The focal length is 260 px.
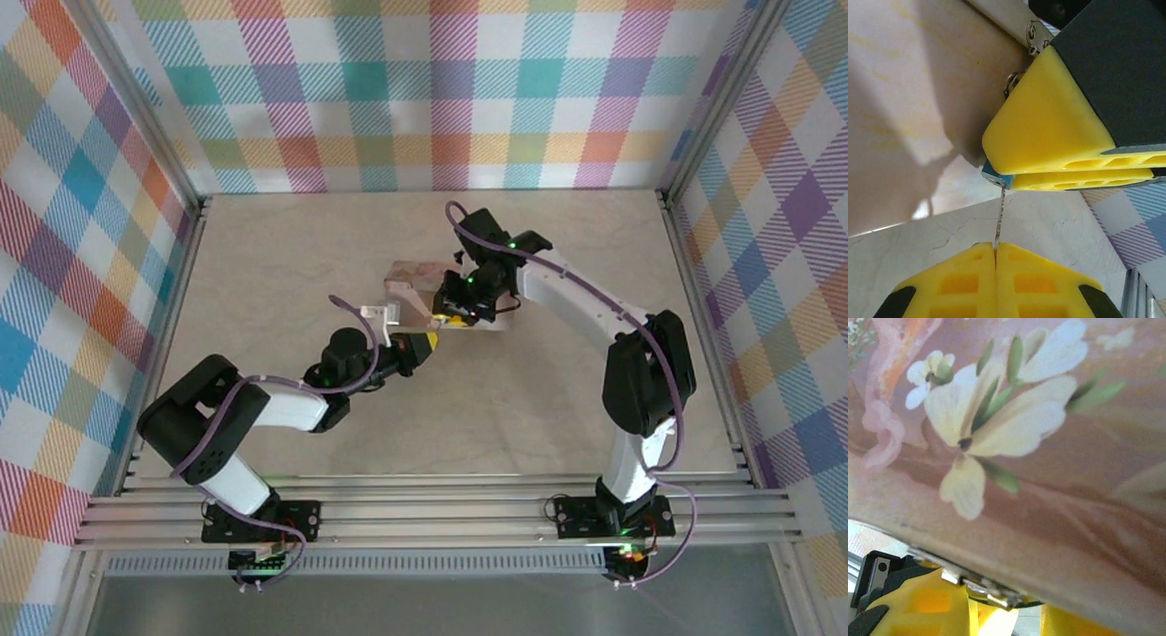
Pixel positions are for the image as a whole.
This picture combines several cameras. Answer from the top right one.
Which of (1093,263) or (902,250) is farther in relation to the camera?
(1093,263)

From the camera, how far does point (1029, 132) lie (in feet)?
0.257

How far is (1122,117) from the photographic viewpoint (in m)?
0.068

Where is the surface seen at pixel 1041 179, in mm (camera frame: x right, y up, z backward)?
(13, -8, -102)

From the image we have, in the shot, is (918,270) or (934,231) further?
(934,231)

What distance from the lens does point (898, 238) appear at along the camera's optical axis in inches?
7.95

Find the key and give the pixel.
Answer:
(1002, 208)

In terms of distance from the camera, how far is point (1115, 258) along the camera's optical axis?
570mm

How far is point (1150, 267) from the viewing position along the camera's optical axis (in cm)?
63.7

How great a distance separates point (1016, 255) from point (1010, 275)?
0.49 inches

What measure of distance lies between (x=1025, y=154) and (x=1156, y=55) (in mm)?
43

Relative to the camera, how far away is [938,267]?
0.073 m

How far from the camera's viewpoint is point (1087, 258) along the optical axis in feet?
1.504

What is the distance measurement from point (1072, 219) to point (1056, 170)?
1.460 feet

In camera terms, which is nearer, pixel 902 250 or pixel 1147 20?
pixel 1147 20

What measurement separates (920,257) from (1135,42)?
20.6 centimetres

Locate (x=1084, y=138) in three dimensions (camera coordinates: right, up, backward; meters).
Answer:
(0.021, 0.006, -0.070)

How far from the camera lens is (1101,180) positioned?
0.350ft
